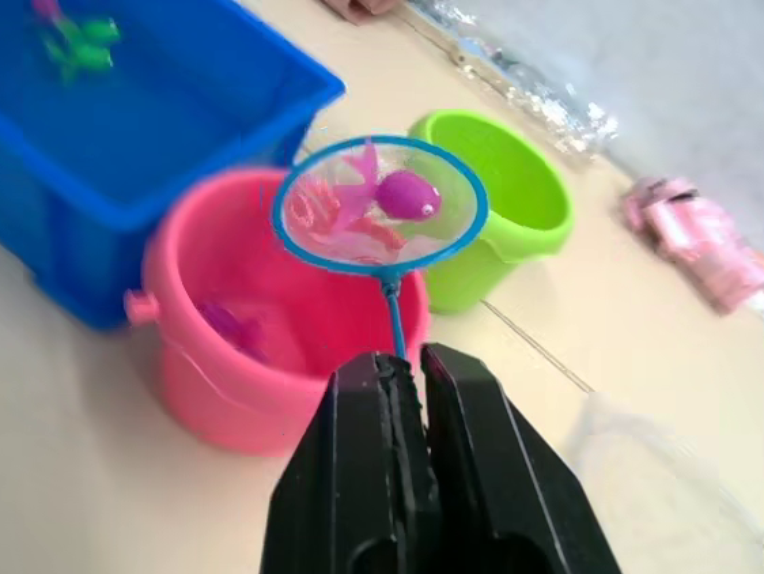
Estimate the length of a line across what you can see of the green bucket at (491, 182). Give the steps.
True size ≈ 12.0 cm
Endpoints: (484, 117), (502, 279)
Size in pixels = sqrt((502 - 484)^2 + (279 - 117)^2) = 163 px
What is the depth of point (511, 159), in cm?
39.9
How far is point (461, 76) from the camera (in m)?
0.645
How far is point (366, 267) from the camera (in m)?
0.187
